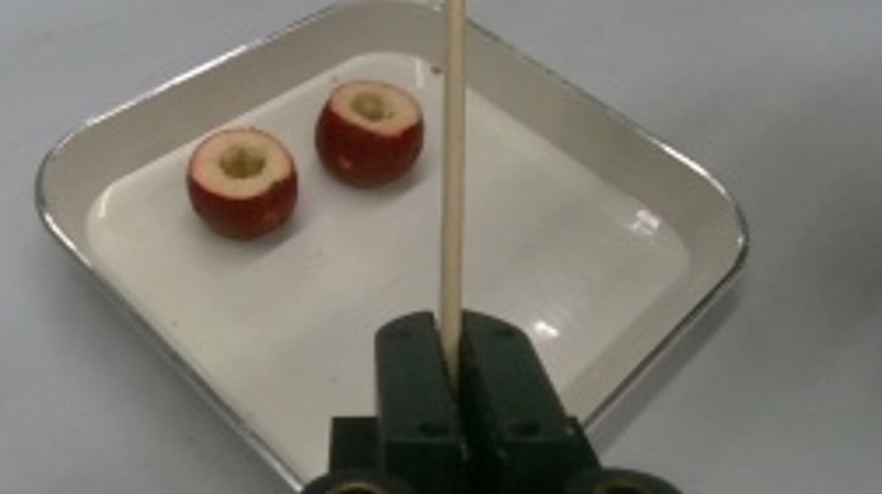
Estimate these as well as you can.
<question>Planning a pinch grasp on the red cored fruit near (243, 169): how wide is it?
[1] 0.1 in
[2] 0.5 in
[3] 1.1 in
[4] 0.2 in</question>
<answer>3</answer>
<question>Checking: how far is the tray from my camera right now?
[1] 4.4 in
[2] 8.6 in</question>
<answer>2</answer>
